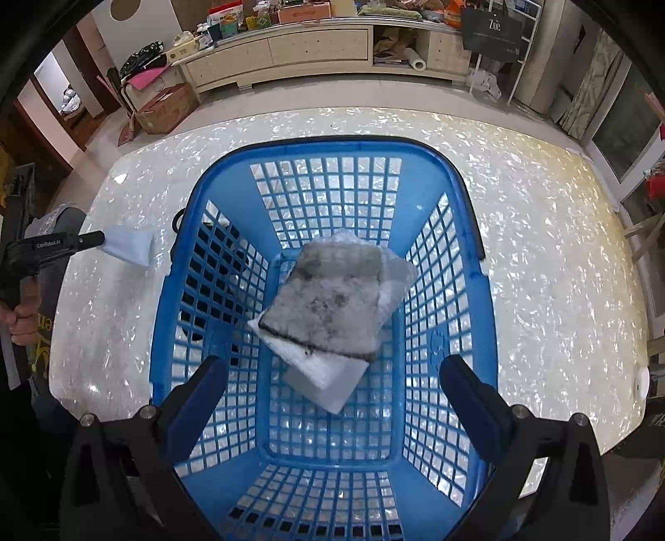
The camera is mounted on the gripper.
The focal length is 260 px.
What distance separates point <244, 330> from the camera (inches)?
8.5 in from the camera.
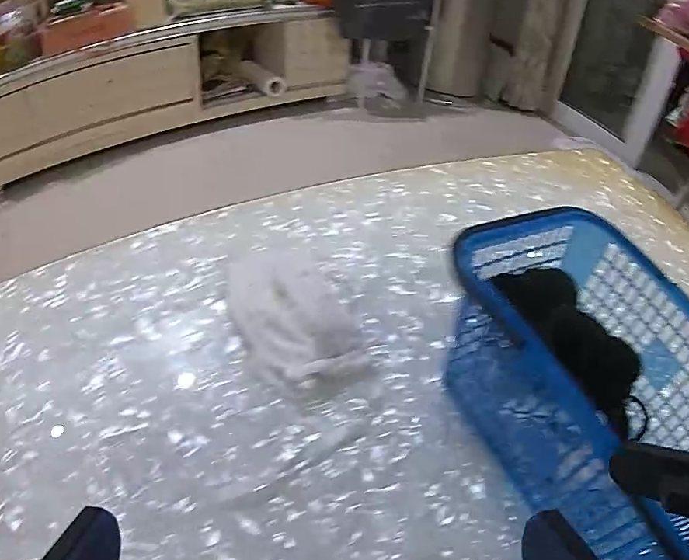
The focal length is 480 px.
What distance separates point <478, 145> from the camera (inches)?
70.0 in from the camera.
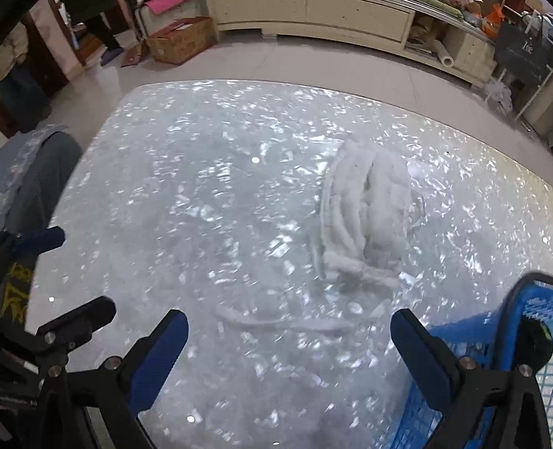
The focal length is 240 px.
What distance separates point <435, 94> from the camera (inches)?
37.4 in from the camera.
